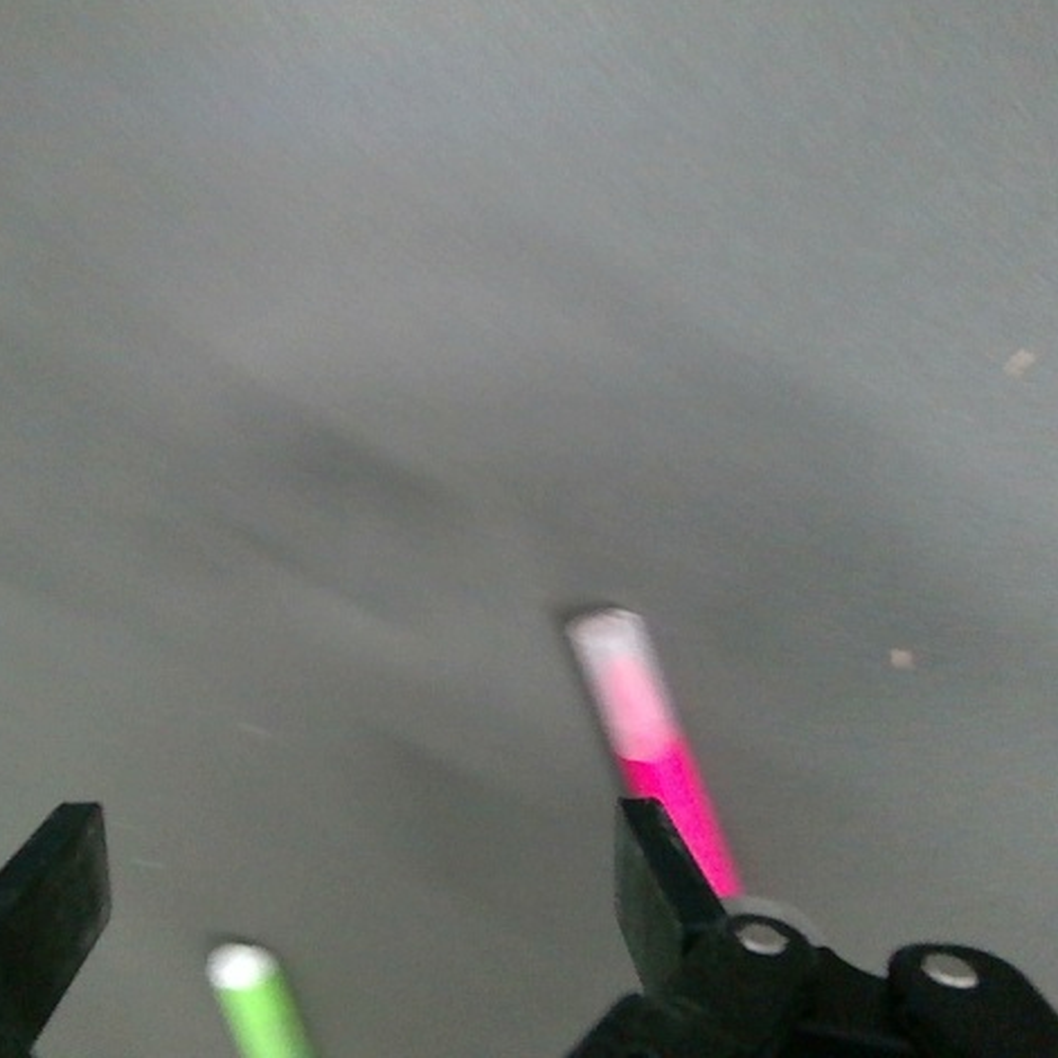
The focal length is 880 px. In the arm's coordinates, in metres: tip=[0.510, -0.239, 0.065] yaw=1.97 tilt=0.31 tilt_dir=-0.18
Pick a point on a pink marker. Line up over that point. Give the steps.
Pink marker: at (653, 739)
Spot straight below the gripper: (426, 671)
Gap right in the image ≈ 0.059 m
Gap up in the image ≈ -0.013 m
Image right, in the arm's axes = (cos(yaw), sin(yaw)) = (cos(1.97), sin(1.97)) = (-0.389, 0.921)
Image up, in the arm's axes = (-sin(yaw), cos(yaw)) = (-0.921, -0.389)
Move = gap right * image right + gap up * image up = 0.059 * (-0.389, 0.921) + (-0.013) * (-0.921, -0.389) = (-0.011, 0.059) m
Target = tip + move = (0.510, -0.239) + (-0.011, 0.059) = (0.499, -0.180) m
Distance to move = sqrt((-0.011)^2 + 0.059^2) = 0.060 m
Already lined up (within 0.02 m)? 0.060 >= 0.02, so no
